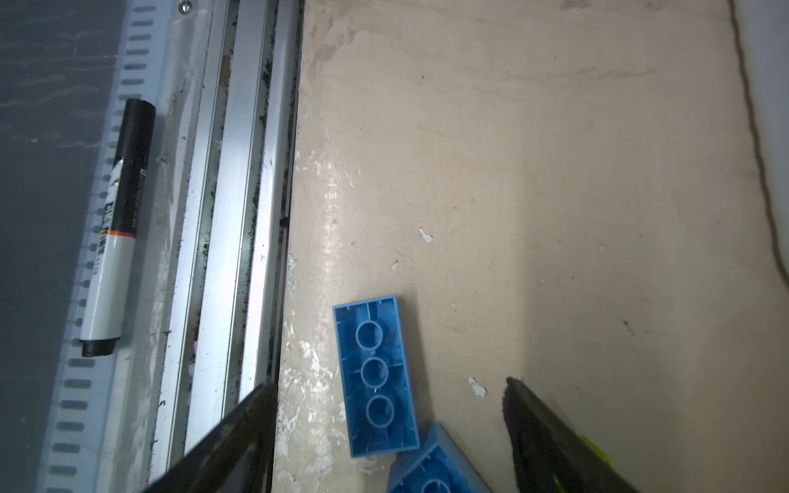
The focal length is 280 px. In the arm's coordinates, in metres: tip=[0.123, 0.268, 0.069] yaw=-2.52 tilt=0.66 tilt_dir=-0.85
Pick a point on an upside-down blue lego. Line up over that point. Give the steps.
Upside-down blue lego: at (375, 375)
Going straight down, the gripper lands at: (394, 370)
Error right in the image ≈ -0.008 m
Error up in the image ≈ -0.001 m
Image right, in the arm's axes = (cos(yaw), sin(yaw)) = (cos(-2.52), sin(-2.52)) = (-0.813, -0.582)
Image up, in the arm's axes = (-sin(yaw), cos(yaw)) = (0.582, -0.813)
Move = error right * image right + error up * image up = -0.008 * (-0.813, -0.582) + (-0.001) * (0.582, -0.813) = (0.006, 0.005) m
Target = tip + move = (0.123, 0.268) + (0.006, 0.005) = (0.129, 0.273) m
Length of the move = sqrt(0.006^2 + 0.005^2) = 0.008 m
Lined up before moving (within 0.02 m)? 0.008 < 0.02, so yes
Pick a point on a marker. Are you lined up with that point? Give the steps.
Marker: at (117, 230)
Going straight down, the gripper lands at: (394, 370)
Error right in the image ≈ -0.161 m
Error up in the image ≈ 0.069 m
Image right, in the arm's axes = (cos(yaw), sin(yaw)) = (cos(-2.52), sin(-2.52)) = (-0.813, -0.582)
Image up, in the arm's axes = (-sin(yaw), cos(yaw)) = (0.582, -0.813)
Move = error right * image right + error up * image up = -0.161 * (-0.813, -0.582) + 0.069 * (0.582, -0.813) = (0.171, 0.038) m
Target = tip + move = (0.123, 0.268) + (0.171, 0.038) = (0.294, 0.306) m
Length of the move = sqrt(0.171^2 + 0.038^2) = 0.175 m
Lined up (within 0.02 m)? 0.175 >= 0.02, so no
